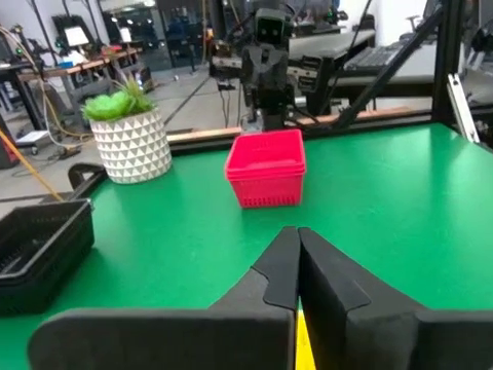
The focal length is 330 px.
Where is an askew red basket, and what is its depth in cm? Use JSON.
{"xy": [254, 171], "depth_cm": 46.1}
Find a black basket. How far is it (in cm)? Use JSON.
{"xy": [0, 279], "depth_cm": 31.9}
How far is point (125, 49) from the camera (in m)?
4.870
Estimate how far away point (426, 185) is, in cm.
48.9
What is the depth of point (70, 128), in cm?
463.9
